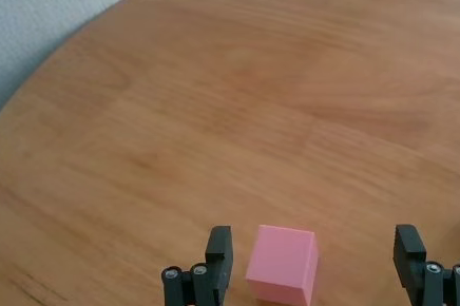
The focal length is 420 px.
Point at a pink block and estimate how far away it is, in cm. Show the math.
Pixel: (282, 264)
Edges: (275, 302), (289, 228)
Size in pixels = √((289 − 275)² + (302 − 228)²) = 75 px
Actual size ≈ 4.0 cm
Distance = focal length × actual size ÷ size in pixels = 420 × 4.0 ÷ 75 = 22.4 cm
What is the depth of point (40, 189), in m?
0.297
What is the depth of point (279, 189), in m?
0.271
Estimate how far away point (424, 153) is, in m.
0.274
